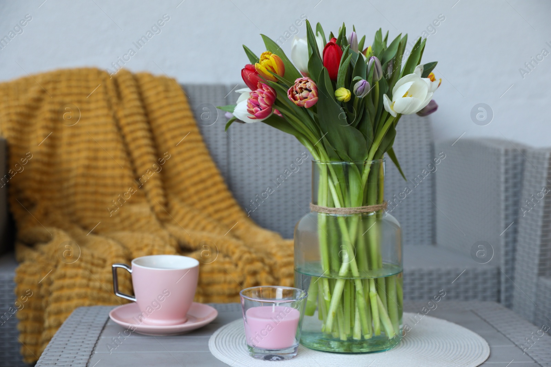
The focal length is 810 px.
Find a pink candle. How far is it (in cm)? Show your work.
Location: (271, 327)
Endpoints: (245, 328), (297, 325)
Span in the image = sqrt((297 - 245)^2 + (328 - 325)^2) = 52 px
Actual span: about 6.8 cm
Distance from the camera = focal length * actual span / span in the image = 810 * 6.8 / 52 = 105.9 cm
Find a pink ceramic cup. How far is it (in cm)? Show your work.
Location: (161, 288)
Endpoints: (113, 288), (196, 287)
Span in the image = sqrt((196 - 113)^2 + (288 - 287)^2) = 83 px
Actual span: about 11.8 cm
Distance from the camera = focal length * actual span / span in the image = 810 * 11.8 / 83 = 115.2 cm
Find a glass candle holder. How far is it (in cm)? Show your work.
Location: (272, 321)
Endpoints: (272, 360), (273, 286)
Span in the image = sqrt((273 - 272)^2 + (360 - 286)^2) = 74 px
Actual span: about 9.5 cm
Distance from the camera = focal length * actual span / span in the image = 810 * 9.5 / 74 = 104.0 cm
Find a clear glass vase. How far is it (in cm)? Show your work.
Location: (350, 262)
Endpoints: (345, 163), (354, 351)
Span in the image = sqrt((354 - 345)^2 + (351 - 163)^2) = 188 px
Actual span: about 25.2 cm
Distance from the camera = focal length * actual span / span in the image = 810 * 25.2 / 188 = 108.6 cm
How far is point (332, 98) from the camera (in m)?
1.038
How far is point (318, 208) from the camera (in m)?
1.089
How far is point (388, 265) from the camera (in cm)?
108.7
